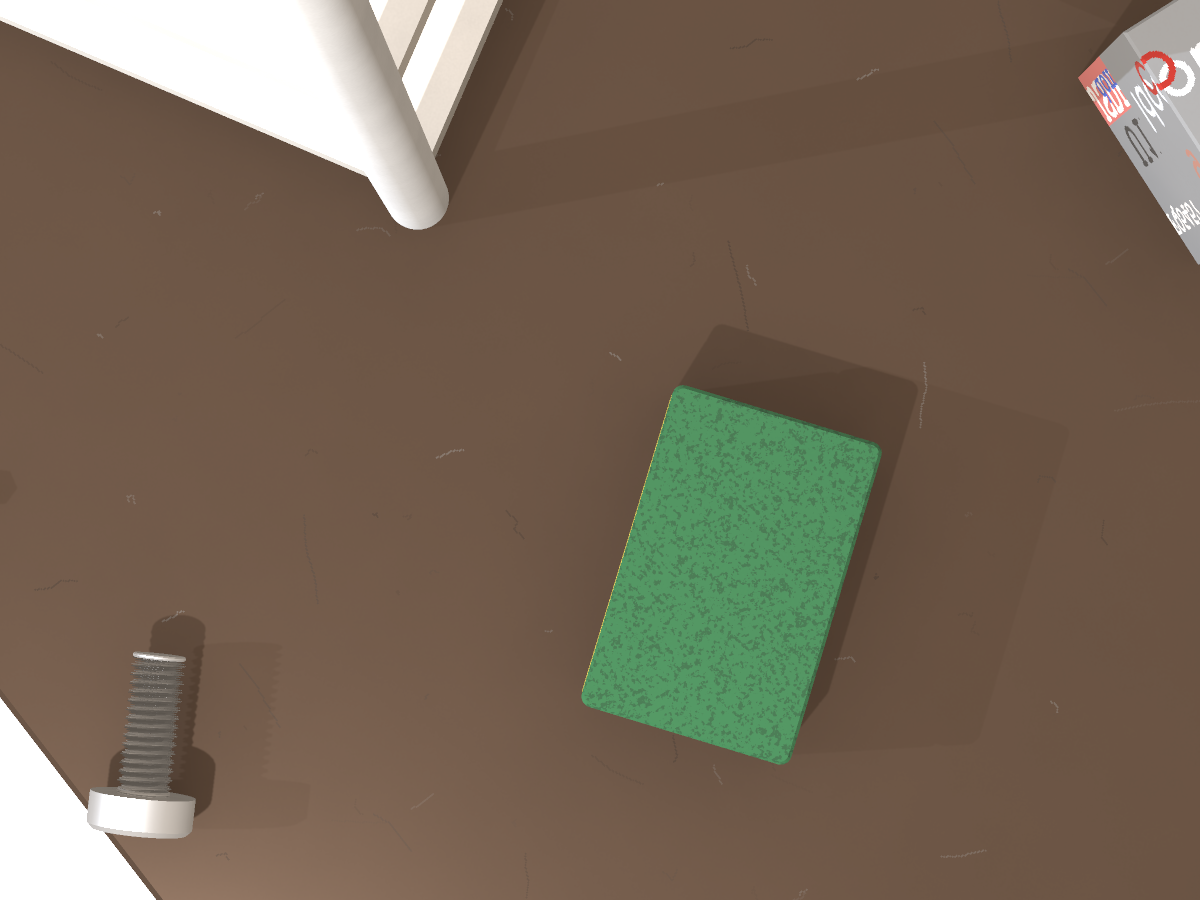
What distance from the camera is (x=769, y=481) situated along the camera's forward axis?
78.3 centimetres

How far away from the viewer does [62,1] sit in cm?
81.3

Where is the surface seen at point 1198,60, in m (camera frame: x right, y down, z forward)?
(0.163, -0.106, 0.751)

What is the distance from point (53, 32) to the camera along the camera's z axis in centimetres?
81.2

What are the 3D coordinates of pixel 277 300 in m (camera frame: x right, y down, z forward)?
(-0.096, -0.044, 0.822)

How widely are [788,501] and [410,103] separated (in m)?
0.185

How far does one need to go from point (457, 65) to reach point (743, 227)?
9.7 cm

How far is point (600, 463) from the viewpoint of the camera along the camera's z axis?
820mm

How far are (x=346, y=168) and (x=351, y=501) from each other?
9.9 centimetres

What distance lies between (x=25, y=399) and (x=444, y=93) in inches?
6.06

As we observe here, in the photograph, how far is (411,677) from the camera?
2.681ft

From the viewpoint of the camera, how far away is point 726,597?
0.781 metres

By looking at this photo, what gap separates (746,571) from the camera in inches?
30.77

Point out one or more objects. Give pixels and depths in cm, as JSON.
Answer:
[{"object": "bolt", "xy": [147, 760], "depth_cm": 79.6}]

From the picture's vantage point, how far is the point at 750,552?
782 mm
